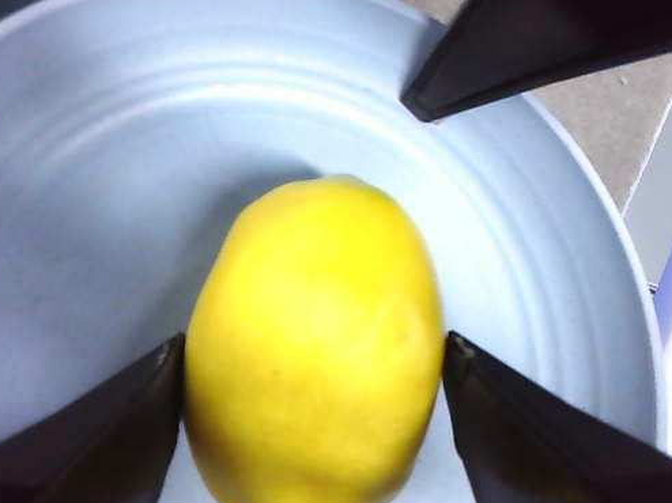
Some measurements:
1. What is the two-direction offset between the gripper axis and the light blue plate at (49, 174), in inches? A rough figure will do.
left: 3 inches, then up: 1 inch
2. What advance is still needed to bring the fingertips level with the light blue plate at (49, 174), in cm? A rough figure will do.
6 centimeters
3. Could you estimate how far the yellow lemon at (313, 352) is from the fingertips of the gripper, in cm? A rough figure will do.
3 centimeters
